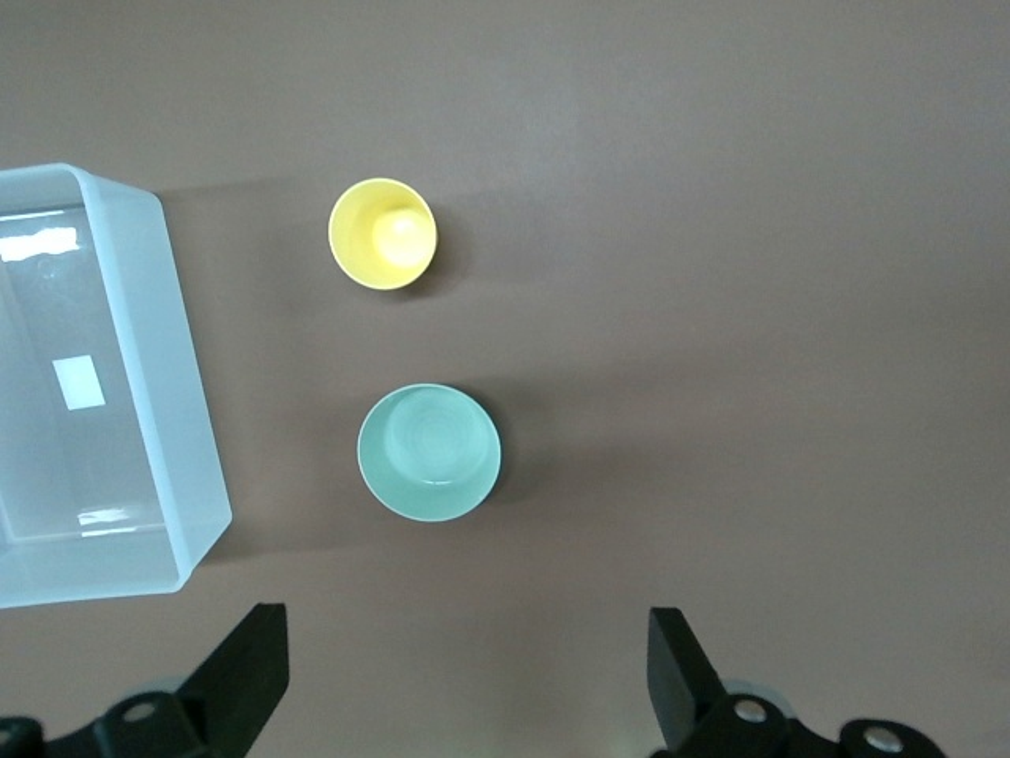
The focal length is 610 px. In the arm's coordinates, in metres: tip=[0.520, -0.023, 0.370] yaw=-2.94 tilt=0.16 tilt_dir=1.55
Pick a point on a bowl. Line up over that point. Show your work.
Bowl: pixel (430, 446)
Going straight down, the gripper lands at: (513, 350)
Offset right in the image ≈ -0.076 m
Offset up in the image ≈ -0.084 m
Image right, in the arm's axes = (cos(yaw), sin(yaw)) = (cos(-2.94), sin(-2.94)) = (-0.980, -0.200)
Image up, in the arm's axes = (-sin(yaw), cos(yaw)) = (0.200, -0.980)
Move = offset right × image right + offset up × image up = -0.076 × (-0.980, -0.200) + (-0.084) × (0.200, -0.980) = (0.058, 0.098) m
Goal = tip + move = (0.520, -0.023) + (0.058, 0.098) = (0.578, 0.075) m
Length of the move = √(0.058² + 0.098²) = 0.114 m
Already lined up (within 0.02 m)? 0.114 ≥ 0.02, so no
